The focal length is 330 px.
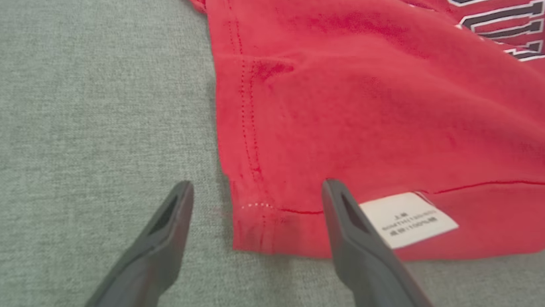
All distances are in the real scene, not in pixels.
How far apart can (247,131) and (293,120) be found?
22 millimetres

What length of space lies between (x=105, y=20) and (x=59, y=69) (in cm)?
4.5

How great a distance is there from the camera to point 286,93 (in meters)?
0.15

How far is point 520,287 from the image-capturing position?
15.4 centimetres

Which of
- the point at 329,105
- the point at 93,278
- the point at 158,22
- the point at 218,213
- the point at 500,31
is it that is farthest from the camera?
the point at 500,31

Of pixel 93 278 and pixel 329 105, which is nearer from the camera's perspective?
pixel 93 278

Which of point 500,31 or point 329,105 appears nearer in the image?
point 329,105

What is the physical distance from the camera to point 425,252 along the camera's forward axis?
139 millimetres

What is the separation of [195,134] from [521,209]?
16.3 cm

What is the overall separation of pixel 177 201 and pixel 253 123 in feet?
0.21

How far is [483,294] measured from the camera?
146 mm

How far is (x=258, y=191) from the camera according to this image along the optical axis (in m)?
0.12

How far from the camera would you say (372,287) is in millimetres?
70

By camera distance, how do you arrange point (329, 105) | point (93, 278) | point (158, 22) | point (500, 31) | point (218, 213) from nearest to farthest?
point (93, 278) → point (218, 213) → point (329, 105) → point (158, 22) → point (500, 31)

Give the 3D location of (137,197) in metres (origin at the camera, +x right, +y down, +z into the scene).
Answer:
(-0.054, 0.017, 0.124)

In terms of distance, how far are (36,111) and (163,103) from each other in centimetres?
5.5

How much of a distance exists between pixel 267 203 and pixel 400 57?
11.8 centimetres

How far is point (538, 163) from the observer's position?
172 millimetres

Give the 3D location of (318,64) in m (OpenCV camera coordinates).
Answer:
(0.022, -0.042, 0.158)

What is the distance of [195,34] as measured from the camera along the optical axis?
188 millimetres

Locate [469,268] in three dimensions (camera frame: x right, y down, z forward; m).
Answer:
(0.093, 0.054, 0.150)

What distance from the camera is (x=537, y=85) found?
0.619 feet

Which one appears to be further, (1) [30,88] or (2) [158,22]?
(2) [158,22]
